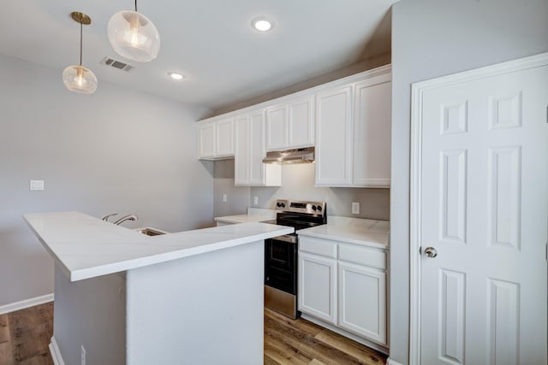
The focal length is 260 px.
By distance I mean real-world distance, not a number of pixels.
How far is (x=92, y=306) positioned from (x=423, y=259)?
6.39 feet

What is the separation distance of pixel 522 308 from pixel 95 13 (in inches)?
130

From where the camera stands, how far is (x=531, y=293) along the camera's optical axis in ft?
4.53

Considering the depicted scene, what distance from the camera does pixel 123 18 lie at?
4.16 feet

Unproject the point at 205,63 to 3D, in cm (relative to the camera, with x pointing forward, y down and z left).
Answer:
(273, -125, 71)

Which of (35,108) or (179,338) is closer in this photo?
(179,338)

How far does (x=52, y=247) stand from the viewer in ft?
3.35

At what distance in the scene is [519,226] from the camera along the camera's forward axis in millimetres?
1409

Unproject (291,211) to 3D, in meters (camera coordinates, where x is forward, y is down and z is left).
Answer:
(3.23, 0.36, -0.22)

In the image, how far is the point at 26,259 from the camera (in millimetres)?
2750

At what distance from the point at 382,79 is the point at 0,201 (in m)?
3.77

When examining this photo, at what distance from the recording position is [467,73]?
5.09 ft

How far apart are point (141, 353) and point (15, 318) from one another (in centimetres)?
254

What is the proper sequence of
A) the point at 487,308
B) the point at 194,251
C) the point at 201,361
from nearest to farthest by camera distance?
the point at 194,251, the point at 201,361, the point at 487,308

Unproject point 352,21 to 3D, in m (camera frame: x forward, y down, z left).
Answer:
(2.00, -1.23, -0.60)

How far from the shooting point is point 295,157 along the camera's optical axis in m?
2.78

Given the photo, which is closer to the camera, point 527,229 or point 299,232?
point 527,229

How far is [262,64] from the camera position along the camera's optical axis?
2.74m

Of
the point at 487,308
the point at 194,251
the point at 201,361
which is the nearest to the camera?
the point at 194,251

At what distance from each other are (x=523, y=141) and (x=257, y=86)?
272cm

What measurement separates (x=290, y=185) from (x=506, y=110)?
86.9 inches

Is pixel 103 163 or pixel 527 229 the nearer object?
pixel 527 229

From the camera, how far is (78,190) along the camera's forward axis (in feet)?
9.98
